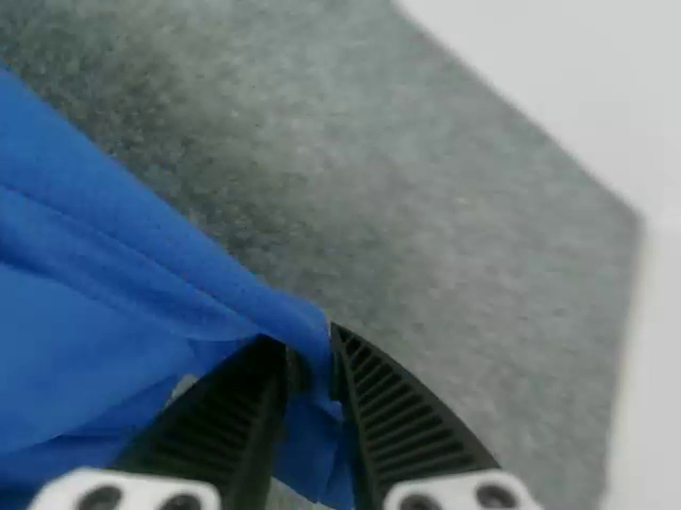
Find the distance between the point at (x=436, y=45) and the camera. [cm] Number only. 43.0
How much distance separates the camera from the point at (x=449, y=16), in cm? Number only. 41.8
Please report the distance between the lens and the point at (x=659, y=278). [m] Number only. 0.526
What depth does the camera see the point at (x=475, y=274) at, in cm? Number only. 41.6
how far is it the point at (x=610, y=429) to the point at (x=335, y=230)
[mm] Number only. 352
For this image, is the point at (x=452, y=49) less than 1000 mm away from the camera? Yes.
